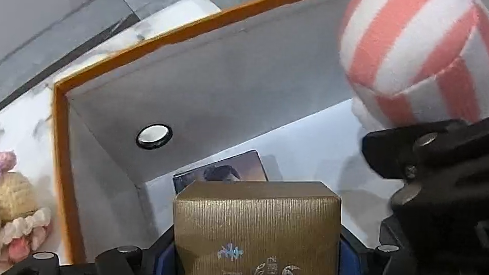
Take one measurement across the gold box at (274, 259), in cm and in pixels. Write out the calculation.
True size ≈ 5.2 cm
Edge pixels: (178, 261), (339, 259)
Size in the image = √((339 − 178)² + (261 − 259)²) = 161 px
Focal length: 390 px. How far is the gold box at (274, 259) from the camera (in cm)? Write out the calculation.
Depth = focal length × true size / size in the image = 390 × 5.2 / 161 = 12.6 cm
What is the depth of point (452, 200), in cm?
6.2
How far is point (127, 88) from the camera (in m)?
0.188
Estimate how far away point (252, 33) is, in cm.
19.4
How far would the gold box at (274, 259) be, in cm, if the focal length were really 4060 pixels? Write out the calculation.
Depth = focal length × true size / size in the image = 4060 × 5.2 / 161 = 131.1 cm
